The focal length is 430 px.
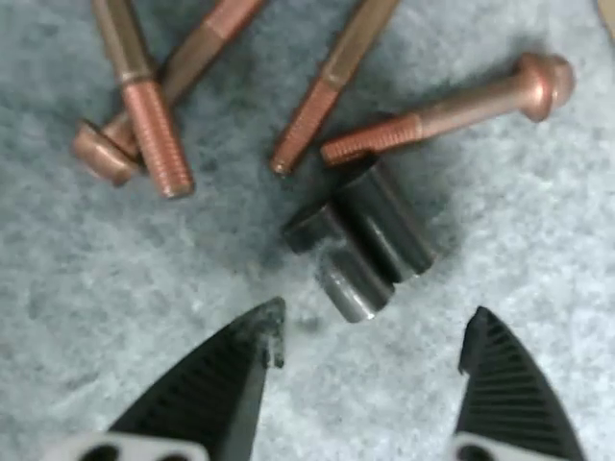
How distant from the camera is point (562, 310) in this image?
0.149m

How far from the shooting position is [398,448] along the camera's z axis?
0.145 m

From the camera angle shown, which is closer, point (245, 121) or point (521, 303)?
point (245, 121)

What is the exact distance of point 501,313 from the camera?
0.474 feet

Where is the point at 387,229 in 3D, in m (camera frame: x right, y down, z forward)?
(0.019, -0.001, 0.119)

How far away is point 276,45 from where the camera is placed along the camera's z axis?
0.121 m

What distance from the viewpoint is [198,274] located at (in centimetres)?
12.6

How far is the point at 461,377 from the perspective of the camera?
14.5cm

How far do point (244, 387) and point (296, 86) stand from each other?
0.081 meters

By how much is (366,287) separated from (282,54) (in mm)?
69

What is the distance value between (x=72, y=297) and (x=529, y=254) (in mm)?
140

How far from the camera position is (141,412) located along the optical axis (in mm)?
81

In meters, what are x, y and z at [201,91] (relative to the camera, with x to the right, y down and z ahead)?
(-0.032, -0.038, 0.119)

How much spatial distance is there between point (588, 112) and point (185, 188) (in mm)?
127

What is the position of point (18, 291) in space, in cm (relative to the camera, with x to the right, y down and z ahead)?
(-8.2, 1.7, 11.9)

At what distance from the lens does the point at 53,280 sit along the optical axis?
0.120m

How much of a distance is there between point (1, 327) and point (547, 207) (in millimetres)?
167

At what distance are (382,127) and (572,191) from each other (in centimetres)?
7.0

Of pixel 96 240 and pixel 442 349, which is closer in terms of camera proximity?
pixel 96 240

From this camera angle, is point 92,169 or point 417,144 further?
point 417,144

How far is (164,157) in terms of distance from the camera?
0.340ft
